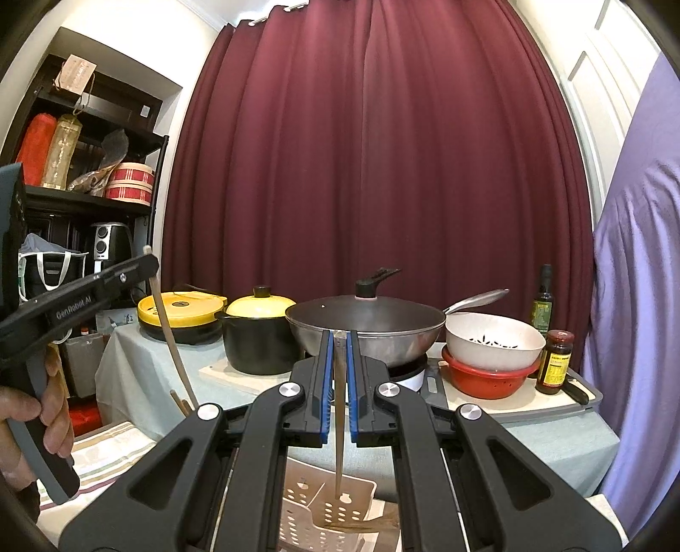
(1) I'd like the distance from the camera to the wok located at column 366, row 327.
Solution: Around 40.4 centimetres
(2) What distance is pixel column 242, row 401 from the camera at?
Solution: Around 46.9 centimetres
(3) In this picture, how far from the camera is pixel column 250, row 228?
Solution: Around 99.6 centimetres
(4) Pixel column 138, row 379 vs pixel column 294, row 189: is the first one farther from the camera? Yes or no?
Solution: No
